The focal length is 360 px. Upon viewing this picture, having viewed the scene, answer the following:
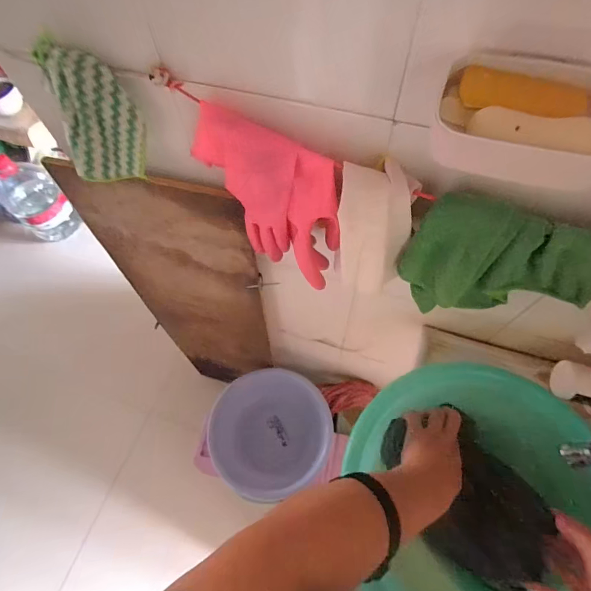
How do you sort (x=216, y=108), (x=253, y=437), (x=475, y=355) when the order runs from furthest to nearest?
(x=253, y=437)
(x=475, y=355)
(x=216, y=108)

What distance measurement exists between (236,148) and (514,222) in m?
0.29

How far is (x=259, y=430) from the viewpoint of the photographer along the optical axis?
3.409 feet

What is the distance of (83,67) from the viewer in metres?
0.39

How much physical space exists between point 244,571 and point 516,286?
37.0 centimetres

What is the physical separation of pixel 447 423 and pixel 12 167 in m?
1.71

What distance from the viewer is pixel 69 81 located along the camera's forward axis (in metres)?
0.38

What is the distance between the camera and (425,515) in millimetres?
446

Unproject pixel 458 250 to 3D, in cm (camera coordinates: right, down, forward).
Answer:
(16.6, -4.6, 37.2)

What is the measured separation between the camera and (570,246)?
347 mm

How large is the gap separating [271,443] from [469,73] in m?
0.98

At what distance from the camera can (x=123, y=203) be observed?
586mm

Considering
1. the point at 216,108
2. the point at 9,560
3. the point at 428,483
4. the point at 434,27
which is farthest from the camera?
the point at 9,560

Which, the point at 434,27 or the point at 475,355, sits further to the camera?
the point at 475,355

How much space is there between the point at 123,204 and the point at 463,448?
2.158 ft

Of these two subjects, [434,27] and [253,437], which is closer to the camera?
[434,27]

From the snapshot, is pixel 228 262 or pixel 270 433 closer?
pixel 228 262

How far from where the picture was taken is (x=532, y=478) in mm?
508

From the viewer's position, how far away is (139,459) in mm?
1468

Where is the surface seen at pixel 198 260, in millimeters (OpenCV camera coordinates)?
(-177, -65, 667)

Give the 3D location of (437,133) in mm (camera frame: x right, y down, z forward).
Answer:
(100, -114, 256)

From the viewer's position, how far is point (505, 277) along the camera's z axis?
38.7 cm

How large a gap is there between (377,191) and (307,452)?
34.16 inches
